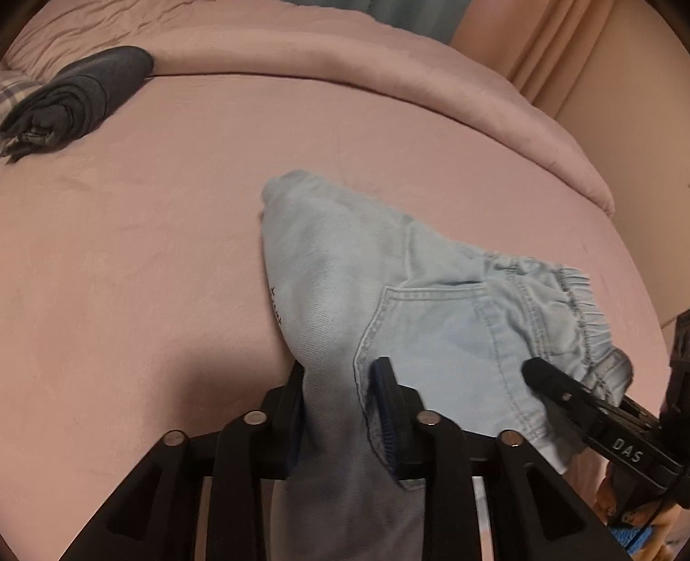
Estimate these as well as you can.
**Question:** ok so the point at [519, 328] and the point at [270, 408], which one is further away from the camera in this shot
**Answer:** The point at [519, 328]

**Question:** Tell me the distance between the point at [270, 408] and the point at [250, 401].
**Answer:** Roughly 1.6 in

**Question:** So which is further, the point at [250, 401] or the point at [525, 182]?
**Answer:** The point at [525, 182]

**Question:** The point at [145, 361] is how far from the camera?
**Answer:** Roughly 4.2 in

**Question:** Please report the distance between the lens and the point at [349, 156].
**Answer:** Roughly 9.6 in

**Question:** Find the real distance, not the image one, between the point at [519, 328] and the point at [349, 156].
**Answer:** Roughly 8.0 in

